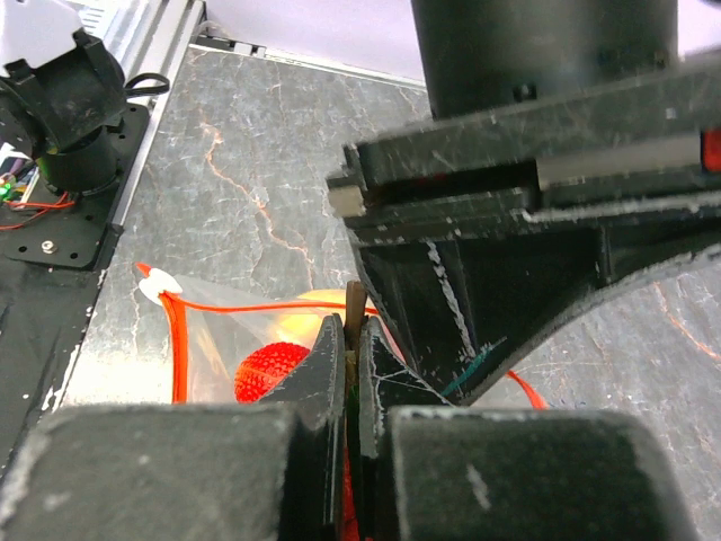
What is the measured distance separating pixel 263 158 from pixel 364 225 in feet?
1.297

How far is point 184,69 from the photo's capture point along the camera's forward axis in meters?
0.517

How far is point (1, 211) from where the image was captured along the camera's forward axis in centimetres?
38.3

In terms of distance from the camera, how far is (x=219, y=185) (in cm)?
45.0

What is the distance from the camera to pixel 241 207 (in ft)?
1.452

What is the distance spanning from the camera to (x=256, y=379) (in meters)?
0.167

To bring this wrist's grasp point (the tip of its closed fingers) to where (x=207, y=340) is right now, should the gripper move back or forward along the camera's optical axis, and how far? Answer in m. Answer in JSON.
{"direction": "forward", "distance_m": 0.224}

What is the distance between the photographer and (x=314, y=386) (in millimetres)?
87

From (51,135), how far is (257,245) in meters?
0.182

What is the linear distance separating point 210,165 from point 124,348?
8.10 inches

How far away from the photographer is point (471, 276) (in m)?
0.122

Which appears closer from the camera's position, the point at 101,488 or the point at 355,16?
the point at 101,488

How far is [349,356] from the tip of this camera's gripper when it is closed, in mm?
41

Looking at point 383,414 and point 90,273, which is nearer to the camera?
point 383,414

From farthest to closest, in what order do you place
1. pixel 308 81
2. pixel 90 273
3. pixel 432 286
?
pixel 308 81 → pixel 90 273 → pixel 432 286

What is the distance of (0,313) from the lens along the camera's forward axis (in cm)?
34.6

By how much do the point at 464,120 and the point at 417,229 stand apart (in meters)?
0.029

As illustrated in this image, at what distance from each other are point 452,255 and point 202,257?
33.5 cm

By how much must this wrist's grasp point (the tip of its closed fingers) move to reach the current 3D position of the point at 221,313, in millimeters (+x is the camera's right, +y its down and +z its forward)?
(-120, 20, 236)

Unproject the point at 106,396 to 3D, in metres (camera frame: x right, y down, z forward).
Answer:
(-0.196, 0.096, 0.337)

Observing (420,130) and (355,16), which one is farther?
(355,16)

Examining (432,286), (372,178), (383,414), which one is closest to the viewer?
(383,414)

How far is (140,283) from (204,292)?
0.054 meters

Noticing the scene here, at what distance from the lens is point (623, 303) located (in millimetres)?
490

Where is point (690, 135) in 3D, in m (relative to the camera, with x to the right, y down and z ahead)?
(0.056, -0.023, 0.073)

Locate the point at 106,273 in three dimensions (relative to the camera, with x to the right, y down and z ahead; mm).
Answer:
(-223, 1, 383)

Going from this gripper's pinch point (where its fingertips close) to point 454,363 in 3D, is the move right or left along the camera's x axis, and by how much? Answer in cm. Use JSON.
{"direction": "right", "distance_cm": 3.2}
